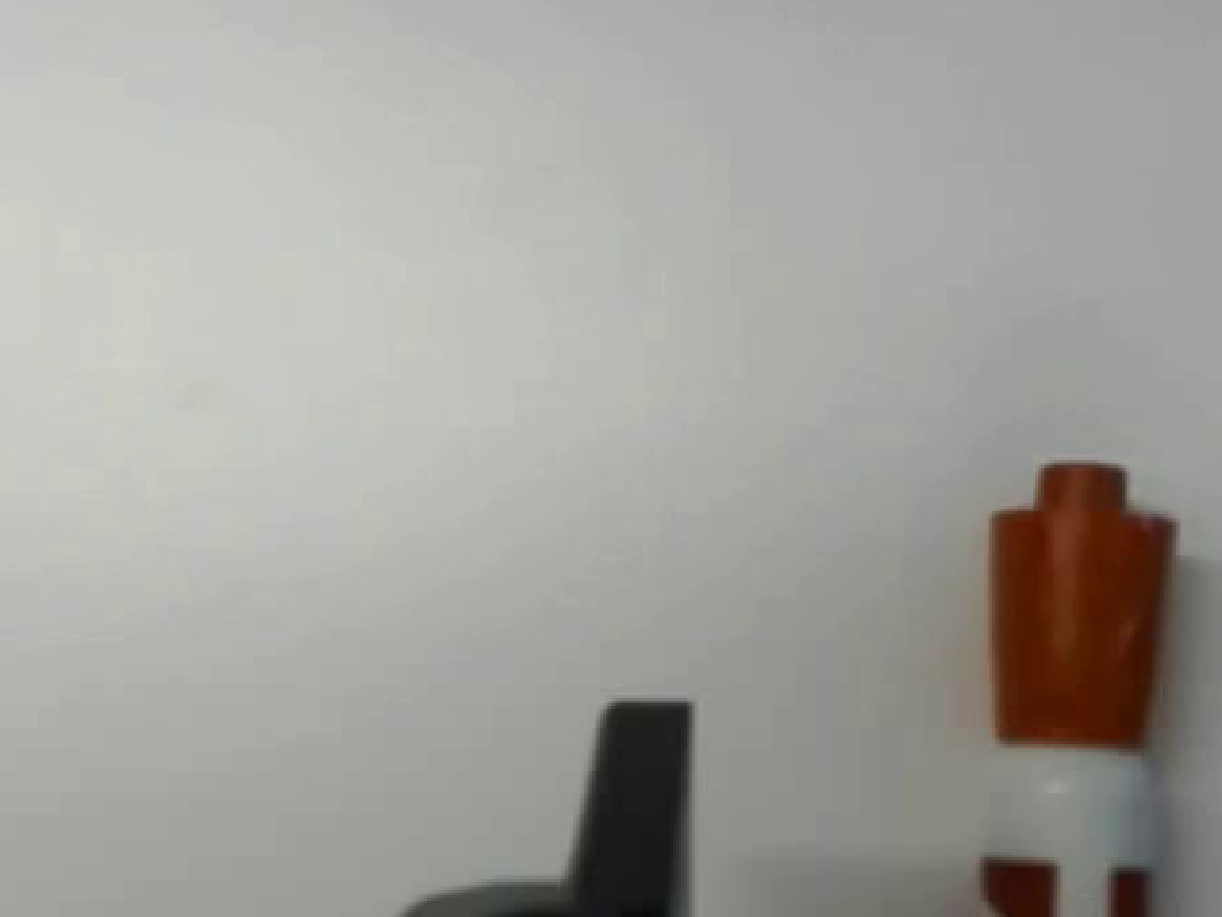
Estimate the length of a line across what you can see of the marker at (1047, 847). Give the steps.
Physical span ≈ 1.6 cm
Edges: (988, 844), (1153, 853)
Apparent span = sqrt((1153 - 988)^2 + (853 - 844)^2) = 165 px
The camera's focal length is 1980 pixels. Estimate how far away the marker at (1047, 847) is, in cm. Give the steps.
Depth = focal length * physical span / apparent span = 1980 * 1.6 / 165 = 19.2 cm
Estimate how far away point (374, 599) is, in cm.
20.6
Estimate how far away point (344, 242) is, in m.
0.21
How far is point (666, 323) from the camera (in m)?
0.21
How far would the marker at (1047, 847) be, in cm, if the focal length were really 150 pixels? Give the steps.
Depth = focal length * physical span / apparent span = 150 * 1.6 / 165 = 1.5 cm
